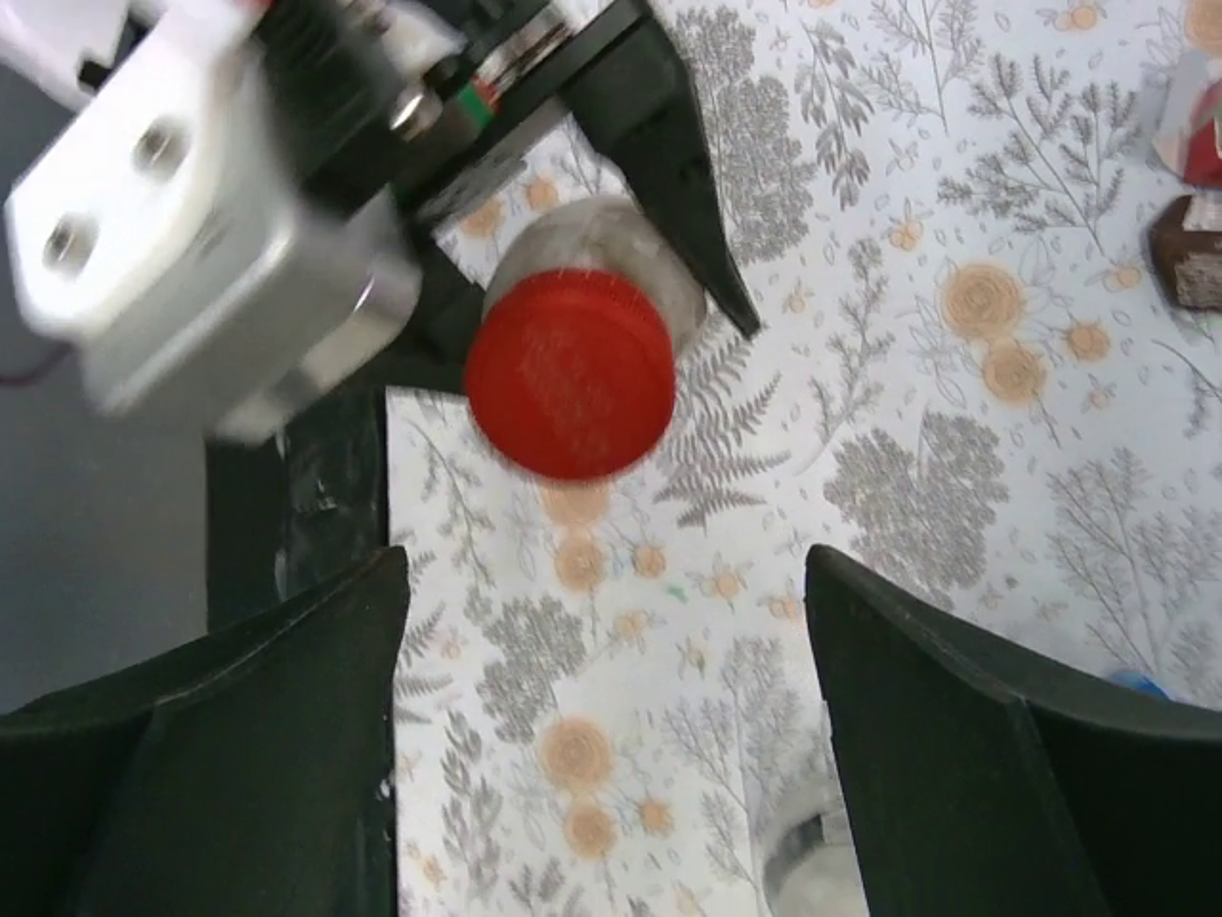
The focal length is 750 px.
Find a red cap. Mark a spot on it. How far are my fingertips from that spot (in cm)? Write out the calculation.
Where the fingertips would meet: at (604, 563), depth ≈ 14.9 cm
Red cap: at (569, 363), depth ≈ 13.1 cm
Forward = object depth - fingertip depth = 13.1 - 14.9 = -1.8 cm
Right of the fingertips ≈ -0.6 cm
Down from the fingertips ≈ -3.7 cm
Distance = √(forward² + right² + down²) = √((-1.8)² + (-0.6)² + (-3.7)²) = 4.2 cm
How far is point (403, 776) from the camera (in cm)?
43.7
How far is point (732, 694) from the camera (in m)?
0.402
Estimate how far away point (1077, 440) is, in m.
0.375
